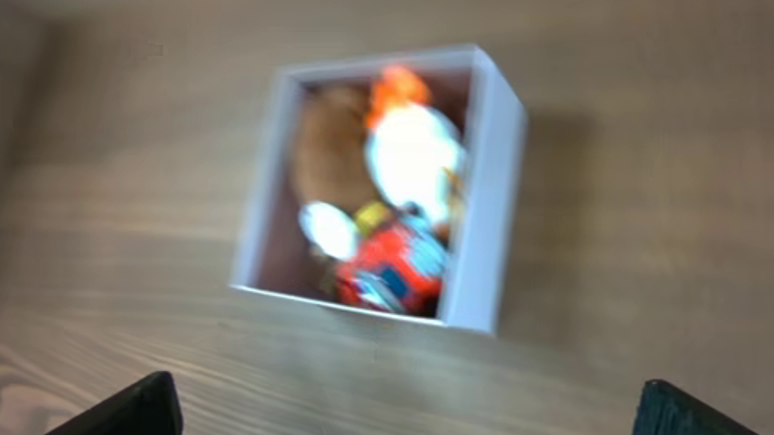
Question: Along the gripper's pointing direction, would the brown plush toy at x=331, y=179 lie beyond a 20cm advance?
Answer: yes

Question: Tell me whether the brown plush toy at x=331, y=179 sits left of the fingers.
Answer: yes

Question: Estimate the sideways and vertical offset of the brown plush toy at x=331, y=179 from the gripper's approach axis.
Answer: left by 7.0cm / down by 8.0cm

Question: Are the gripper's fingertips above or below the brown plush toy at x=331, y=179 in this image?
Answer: below

